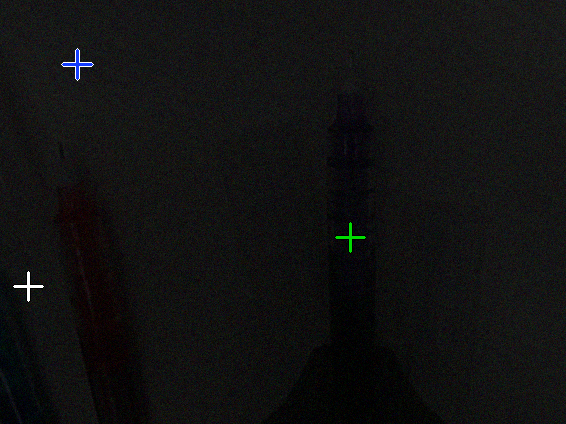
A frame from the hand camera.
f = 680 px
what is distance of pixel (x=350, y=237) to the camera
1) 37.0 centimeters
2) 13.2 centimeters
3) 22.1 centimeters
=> 2
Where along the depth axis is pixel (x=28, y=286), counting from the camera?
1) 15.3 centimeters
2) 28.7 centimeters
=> 1
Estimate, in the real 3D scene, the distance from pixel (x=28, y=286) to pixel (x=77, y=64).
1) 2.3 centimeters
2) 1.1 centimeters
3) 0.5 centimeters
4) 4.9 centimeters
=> 4
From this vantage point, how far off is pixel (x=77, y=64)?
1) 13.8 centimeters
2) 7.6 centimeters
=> 1
